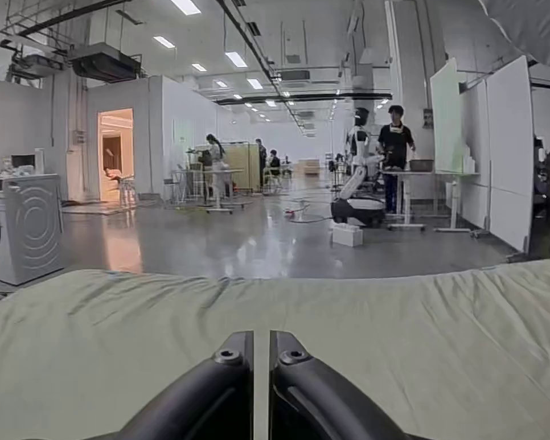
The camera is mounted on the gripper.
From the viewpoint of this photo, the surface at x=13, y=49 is 4748 mm away.
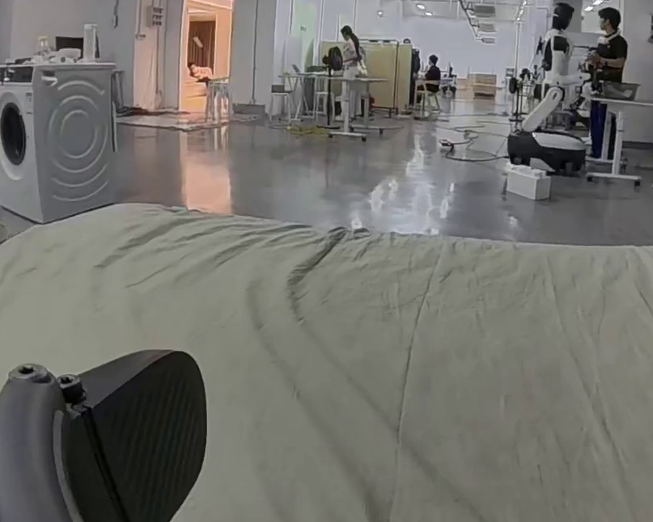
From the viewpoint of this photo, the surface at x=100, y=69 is 2344 mm away.
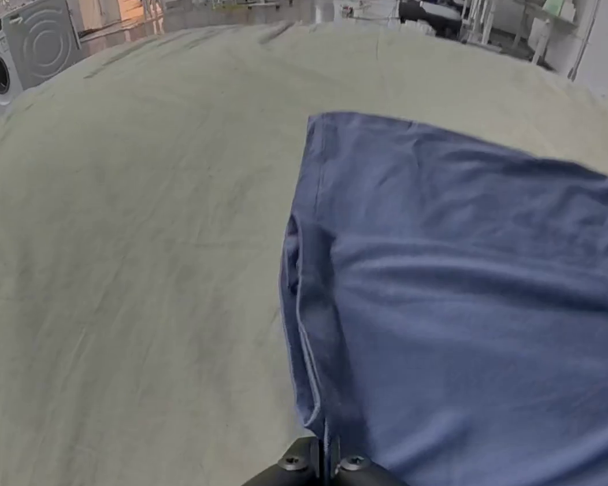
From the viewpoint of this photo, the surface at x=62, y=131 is 372 mm away.
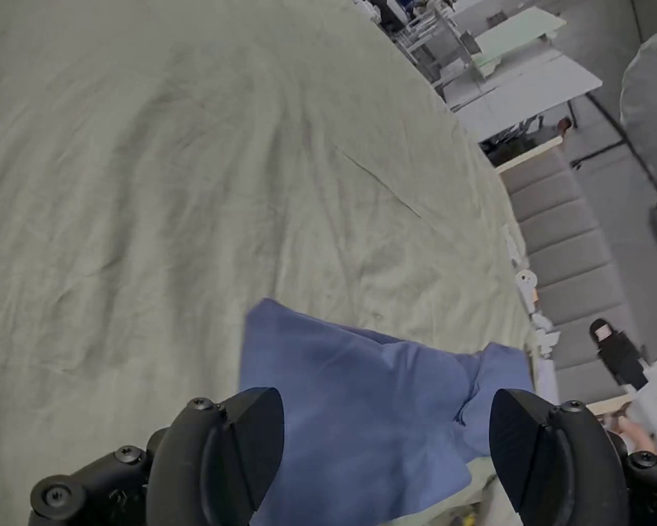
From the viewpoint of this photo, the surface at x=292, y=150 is 245 mm away.
